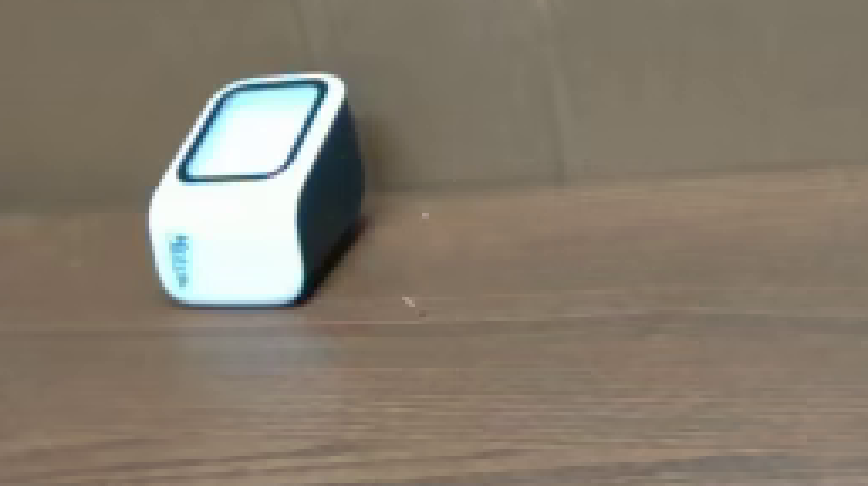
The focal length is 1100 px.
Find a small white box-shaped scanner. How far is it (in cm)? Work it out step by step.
Position in the image: (254, 214)
Edge pixels: (157, 190), (363, 190)
Span in pixels = 363 - 157 = 206 px
True span ≈ 11.3 cm
Depth = focal length · true span / span in pixels = 1100 · 11.3 / 206 = 60.3 cm
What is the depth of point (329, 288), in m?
0.588
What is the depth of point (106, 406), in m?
0.518
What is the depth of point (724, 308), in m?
0.497
